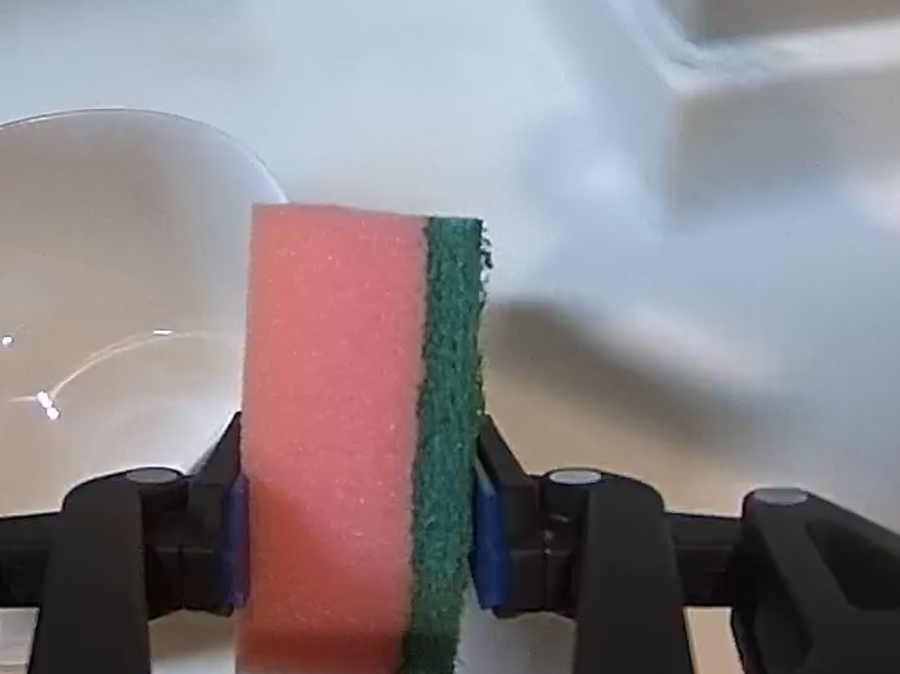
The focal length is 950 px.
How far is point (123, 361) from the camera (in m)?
0.248
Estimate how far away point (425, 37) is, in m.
0.414
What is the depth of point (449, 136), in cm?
35.5
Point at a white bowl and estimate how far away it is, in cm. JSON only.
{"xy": [46, 283], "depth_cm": 24.9}
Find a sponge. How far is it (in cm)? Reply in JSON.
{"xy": [363, 403], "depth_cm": 11.4}
